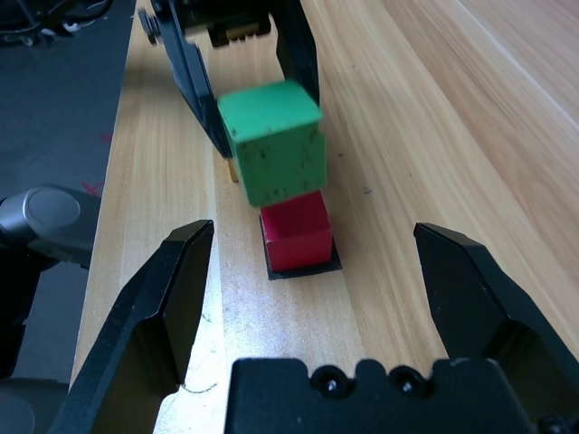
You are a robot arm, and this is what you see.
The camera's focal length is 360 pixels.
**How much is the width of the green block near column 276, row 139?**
My estimate is 4.0 centimeters.

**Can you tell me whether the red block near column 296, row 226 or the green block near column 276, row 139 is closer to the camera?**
That would be the green block.

